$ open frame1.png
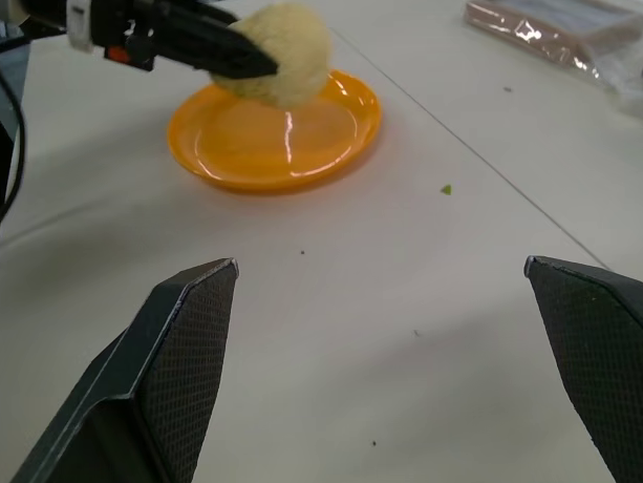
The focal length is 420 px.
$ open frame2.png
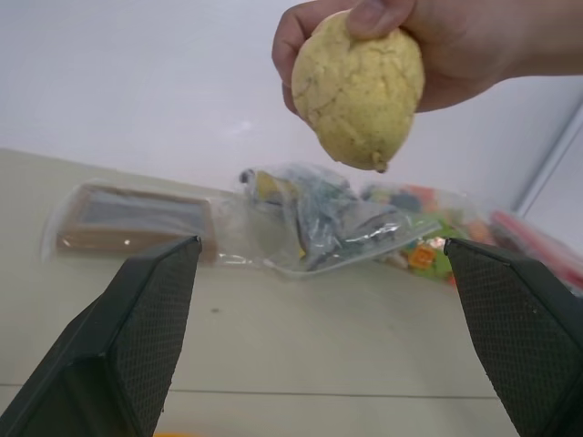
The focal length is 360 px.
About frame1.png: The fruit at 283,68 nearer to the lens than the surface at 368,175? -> yes
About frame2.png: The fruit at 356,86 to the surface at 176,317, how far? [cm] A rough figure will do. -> It's about 12 cm.
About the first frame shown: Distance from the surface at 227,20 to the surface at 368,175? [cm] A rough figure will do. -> Roughly 17 cm in a straight line.
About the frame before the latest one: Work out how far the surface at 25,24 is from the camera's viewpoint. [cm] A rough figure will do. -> The depth is 27 cm.
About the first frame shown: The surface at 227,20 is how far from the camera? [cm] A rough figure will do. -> Close to 33 cm.
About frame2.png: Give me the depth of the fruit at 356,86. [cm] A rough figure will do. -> I'd estimate 15 cm.
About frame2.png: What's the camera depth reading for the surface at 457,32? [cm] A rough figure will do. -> Around 17 cm.
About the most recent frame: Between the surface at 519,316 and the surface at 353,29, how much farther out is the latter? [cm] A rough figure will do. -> About 8 cm further away.
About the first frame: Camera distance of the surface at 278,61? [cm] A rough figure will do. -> Somewhere near 30 cm.
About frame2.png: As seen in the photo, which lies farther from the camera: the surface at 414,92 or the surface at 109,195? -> The surface at 109,195 sits farther back.
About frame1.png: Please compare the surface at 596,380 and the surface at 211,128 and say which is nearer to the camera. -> Looks like the surface at 596,380.
